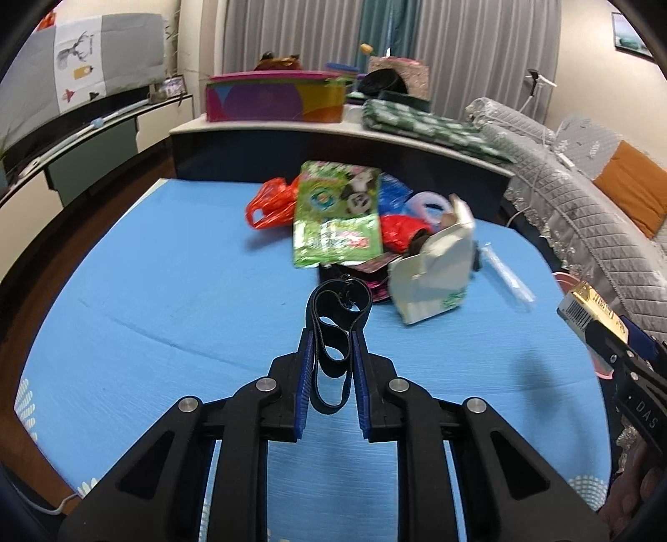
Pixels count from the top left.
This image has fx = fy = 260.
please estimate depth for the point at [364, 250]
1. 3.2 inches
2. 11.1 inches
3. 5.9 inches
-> 2
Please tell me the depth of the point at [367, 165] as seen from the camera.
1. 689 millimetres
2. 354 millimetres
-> 2
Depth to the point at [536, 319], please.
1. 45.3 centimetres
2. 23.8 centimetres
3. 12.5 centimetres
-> 2
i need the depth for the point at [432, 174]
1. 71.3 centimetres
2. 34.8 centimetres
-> 2
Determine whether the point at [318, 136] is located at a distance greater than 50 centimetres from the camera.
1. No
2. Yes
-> 1
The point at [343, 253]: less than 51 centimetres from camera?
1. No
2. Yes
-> 2
